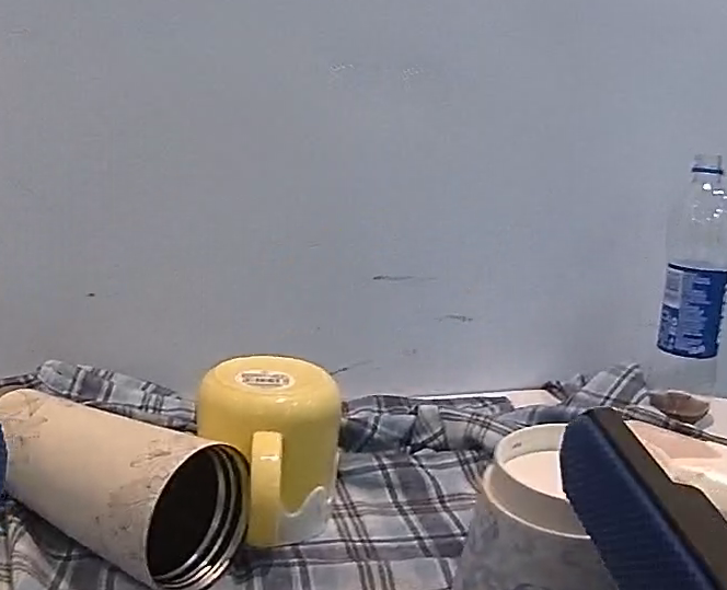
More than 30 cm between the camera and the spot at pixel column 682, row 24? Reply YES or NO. YES.
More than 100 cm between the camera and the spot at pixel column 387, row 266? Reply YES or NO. NO.
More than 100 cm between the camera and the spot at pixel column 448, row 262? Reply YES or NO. NO.
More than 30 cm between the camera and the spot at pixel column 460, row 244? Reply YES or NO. YES.
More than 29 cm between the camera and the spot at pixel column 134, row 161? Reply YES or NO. YES.
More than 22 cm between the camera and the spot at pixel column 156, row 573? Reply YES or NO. YES.
